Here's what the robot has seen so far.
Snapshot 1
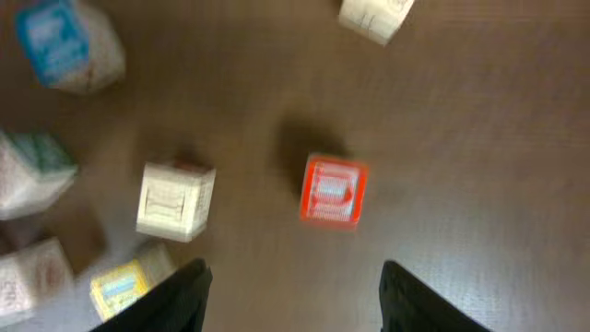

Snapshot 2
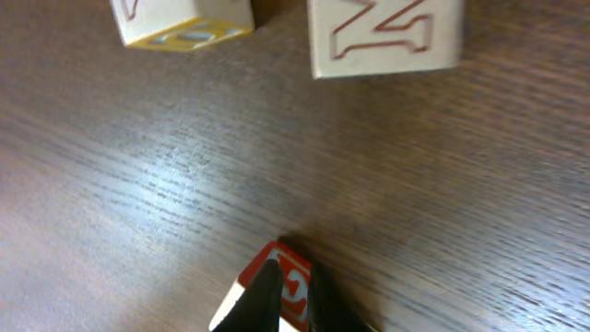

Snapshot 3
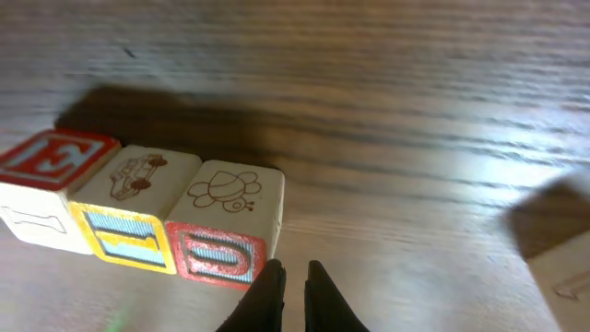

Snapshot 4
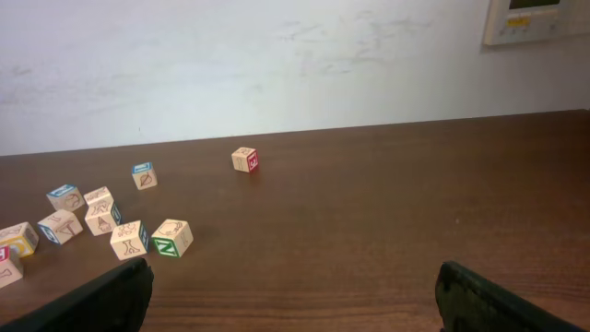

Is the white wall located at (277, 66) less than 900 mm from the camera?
yes
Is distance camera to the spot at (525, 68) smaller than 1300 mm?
yes
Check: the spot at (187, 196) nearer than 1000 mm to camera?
yes
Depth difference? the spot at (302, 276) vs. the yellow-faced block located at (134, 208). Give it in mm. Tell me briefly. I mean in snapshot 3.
Something like 55 mm.
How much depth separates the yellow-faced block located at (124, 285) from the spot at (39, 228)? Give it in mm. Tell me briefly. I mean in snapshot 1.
About 31 mm.
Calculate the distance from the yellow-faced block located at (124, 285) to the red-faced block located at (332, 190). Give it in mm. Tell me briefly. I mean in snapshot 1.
Close to 124 mm.
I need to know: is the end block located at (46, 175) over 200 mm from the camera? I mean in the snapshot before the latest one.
no
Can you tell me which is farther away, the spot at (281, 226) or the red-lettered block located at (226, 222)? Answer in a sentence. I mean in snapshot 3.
The spot at (281, 226), it's more distant.
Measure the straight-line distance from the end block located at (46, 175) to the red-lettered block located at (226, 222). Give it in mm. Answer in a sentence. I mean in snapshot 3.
It's about 60 mm.
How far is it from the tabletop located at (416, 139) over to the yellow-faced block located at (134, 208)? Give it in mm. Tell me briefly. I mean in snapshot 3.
Roughly 88 mm in a straight line.
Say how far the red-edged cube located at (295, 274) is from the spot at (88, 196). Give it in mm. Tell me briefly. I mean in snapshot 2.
About 133 mm, straight-line.
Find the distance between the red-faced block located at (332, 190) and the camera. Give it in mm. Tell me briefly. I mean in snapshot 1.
Looks like 152 mm.
